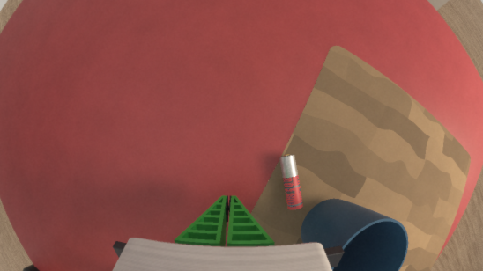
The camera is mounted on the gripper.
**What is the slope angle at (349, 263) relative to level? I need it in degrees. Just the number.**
88

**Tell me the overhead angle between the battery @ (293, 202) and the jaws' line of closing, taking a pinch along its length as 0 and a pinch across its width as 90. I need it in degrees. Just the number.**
80

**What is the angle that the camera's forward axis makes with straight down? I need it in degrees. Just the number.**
5

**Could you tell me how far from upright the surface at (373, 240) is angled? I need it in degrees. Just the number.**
2

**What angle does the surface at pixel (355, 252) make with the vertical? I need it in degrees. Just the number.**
2

